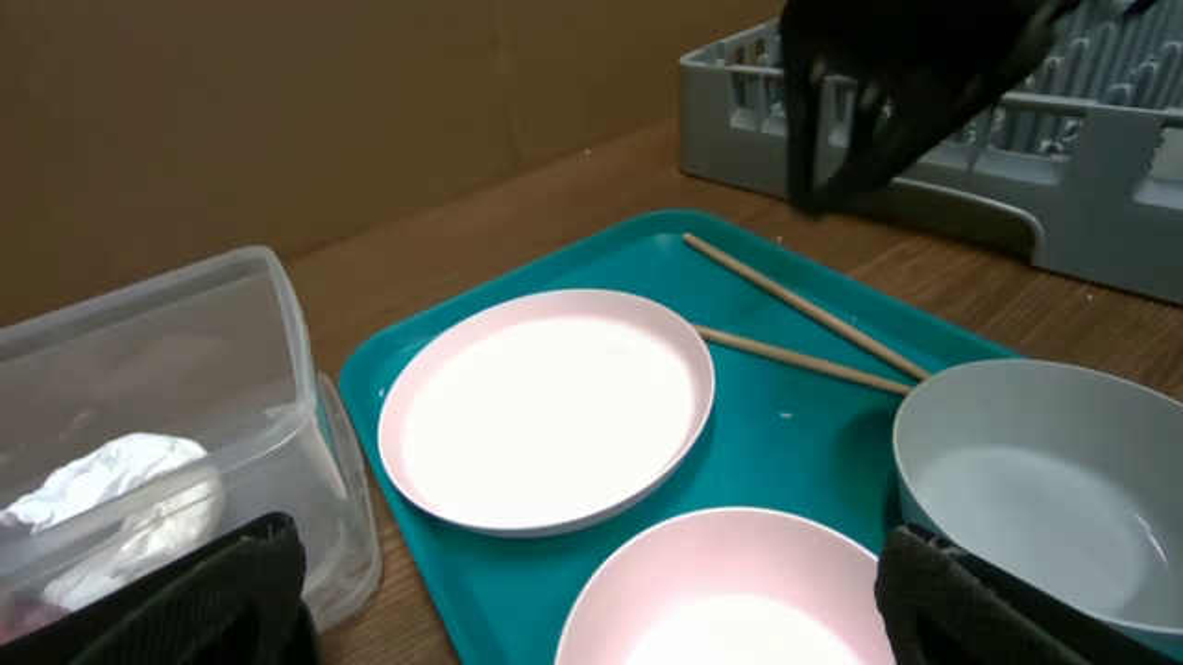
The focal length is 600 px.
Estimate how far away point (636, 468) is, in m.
0.30
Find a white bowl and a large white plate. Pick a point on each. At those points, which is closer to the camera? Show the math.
White bowl: at (736, 588), depth ~ 22.7 cm
Large white plate: at (548, 405), depth ~ 34.7 cm
Compare the depths: 22.7 < 34.7
Answer: white bowl
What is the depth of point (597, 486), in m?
0.29
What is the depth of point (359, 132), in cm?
55.6
